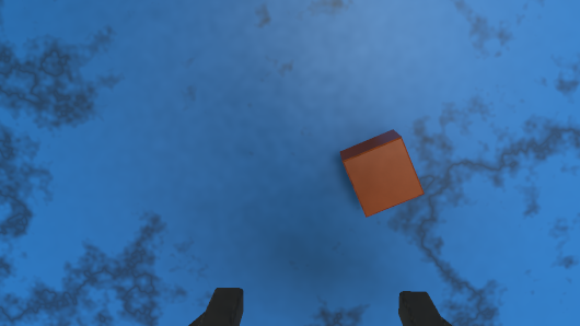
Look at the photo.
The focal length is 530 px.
[request] Give me the range from the camera to the cube at pixel (381, 173). Round it. Say it as you would aloud.
[reply] Twenty-one centimetres
[request] Looking at this photo, what's the depth of the point at (218, 58)? Round it. Say it as you would aloud.
[reply] Twenty-three centimetres
[request] What is the direct line distance between the cube at pixel (381, 173) and the point at (53, 266)? Round it. Say it as you would aloud.
[reply] Sixteen centimetres
[request] From the camera, how far is the point at (258, 229)? Round it. Say it as you would aloud.
[reply] Twenty-four centimetres
[request] How far into the scene is the point at (547, 212), counting from the camera? Round it. Say it as you would aloud.
[reply] Twenty-three centimetres
[request] distance camera the point at (277, 125)
Round it. Say it as you would aloud.
[reply] Twenty-three centimetres
[request] Checking: how far is the point at (53, 266) from my camera right now? Round it. Say it as you would aloud.
[reply] Twenty-five centimetres
[request] Along the viewing direction, how far away is the point at (452, 309)? Round it. Say it as you would aloud.
[reply] Twenty-four centimetres
